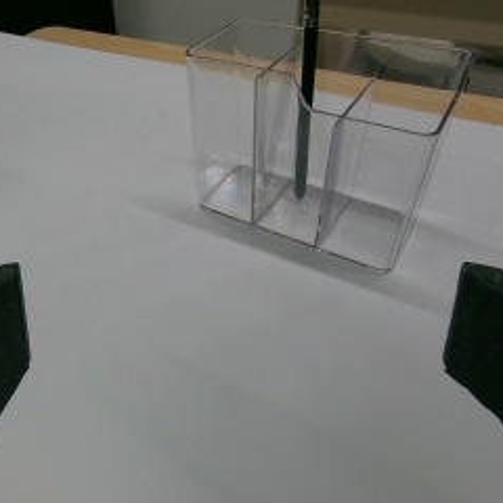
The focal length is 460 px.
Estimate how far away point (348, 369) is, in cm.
20.8
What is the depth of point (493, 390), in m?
0.083
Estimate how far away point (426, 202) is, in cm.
29.1
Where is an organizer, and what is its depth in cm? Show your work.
Pixel: (390, 78)
Edges: (189, 77), (431, 164)
Apparent span = √((431 − 189)² + (164 − 77)²) = 257 px
Real span ≈ 12.6 cm
Distance from the camera = focal length × real span ÷ apparent span = 460 × 12.6 ÷ 257 = 22.6 cm
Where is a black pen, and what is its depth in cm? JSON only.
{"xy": [311, 26], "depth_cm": 23.8}
